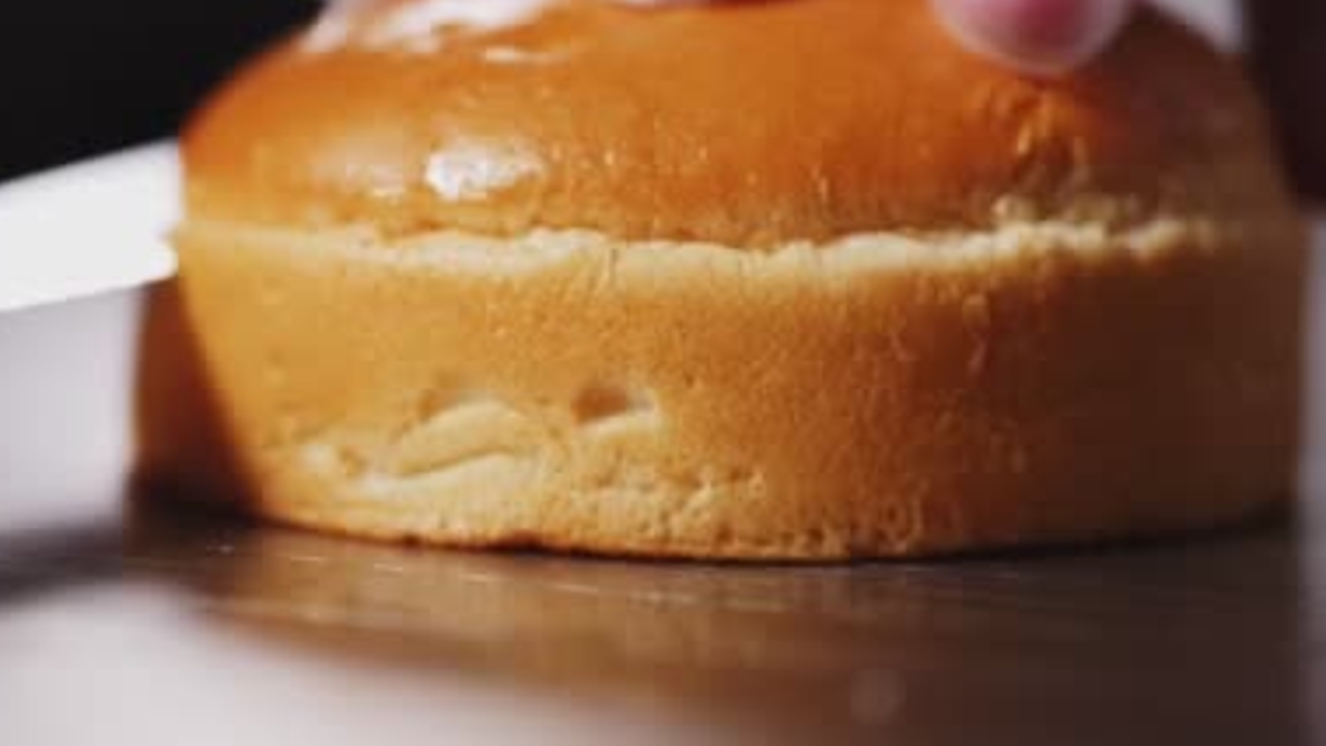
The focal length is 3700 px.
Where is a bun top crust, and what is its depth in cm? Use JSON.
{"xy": [718, 117], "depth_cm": 31.7}
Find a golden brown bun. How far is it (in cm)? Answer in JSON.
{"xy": [725, 278], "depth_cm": 31.7}
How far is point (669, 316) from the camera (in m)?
0.317
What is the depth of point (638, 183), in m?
0.317
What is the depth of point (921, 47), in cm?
32.7
